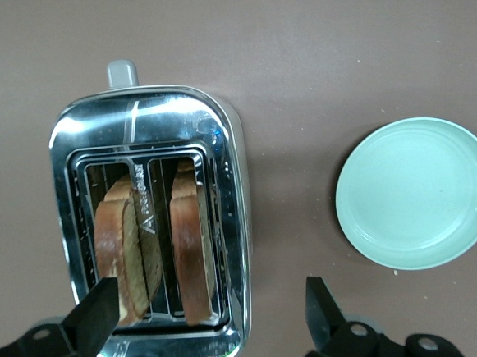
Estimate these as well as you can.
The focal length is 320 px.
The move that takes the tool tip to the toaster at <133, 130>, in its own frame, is 6.6cm left, 8.0cm up and 8.5cm forward.
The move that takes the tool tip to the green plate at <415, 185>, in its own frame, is 24.9cm right, 1.2cm up and 25.2cm forward.
